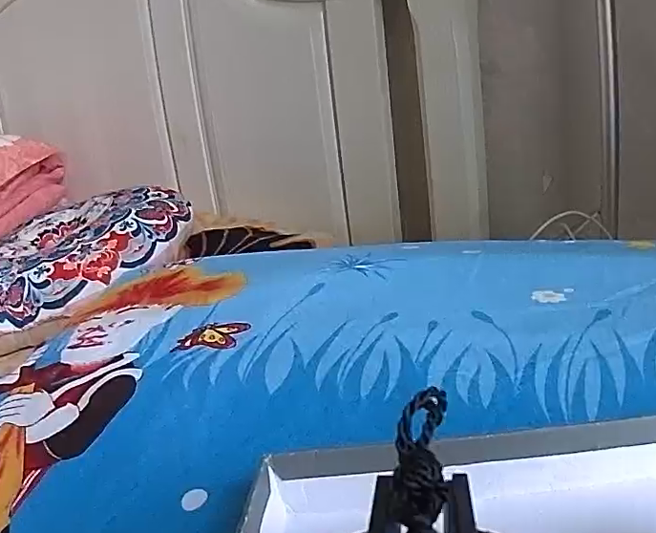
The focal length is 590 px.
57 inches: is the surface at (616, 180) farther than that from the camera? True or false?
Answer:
false
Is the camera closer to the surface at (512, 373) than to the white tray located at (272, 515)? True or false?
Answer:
false
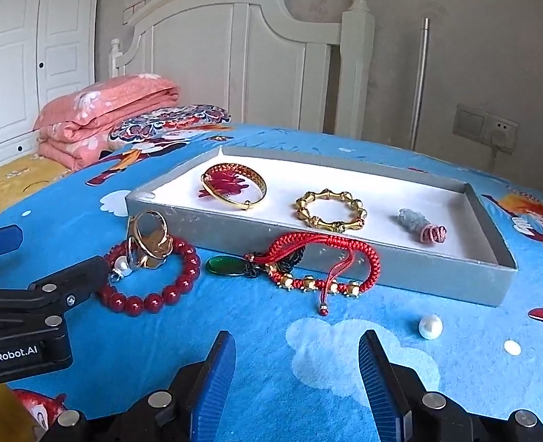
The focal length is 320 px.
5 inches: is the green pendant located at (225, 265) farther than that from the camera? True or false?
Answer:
true
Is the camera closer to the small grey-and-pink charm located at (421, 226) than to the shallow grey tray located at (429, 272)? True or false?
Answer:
false
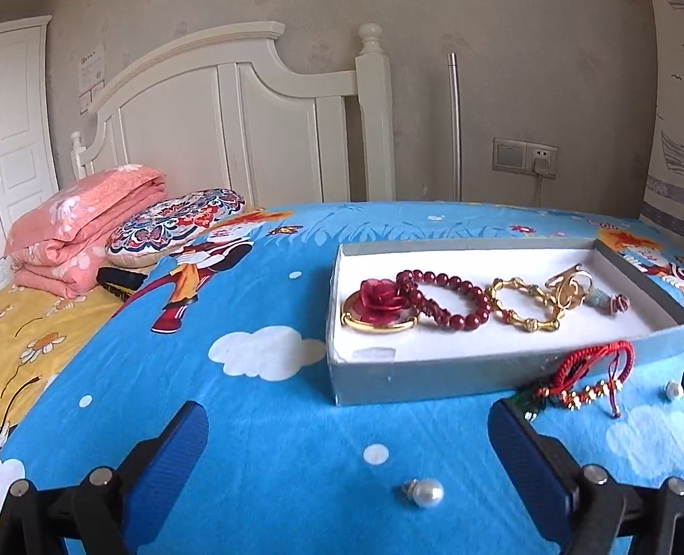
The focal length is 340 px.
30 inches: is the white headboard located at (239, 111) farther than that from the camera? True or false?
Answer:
true
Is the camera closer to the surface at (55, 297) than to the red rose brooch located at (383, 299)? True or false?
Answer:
false
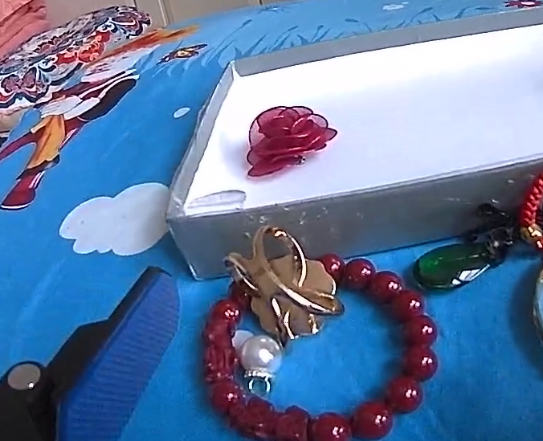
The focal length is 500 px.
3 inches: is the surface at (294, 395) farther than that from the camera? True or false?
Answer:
true
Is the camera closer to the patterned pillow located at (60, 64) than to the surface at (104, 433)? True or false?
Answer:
false
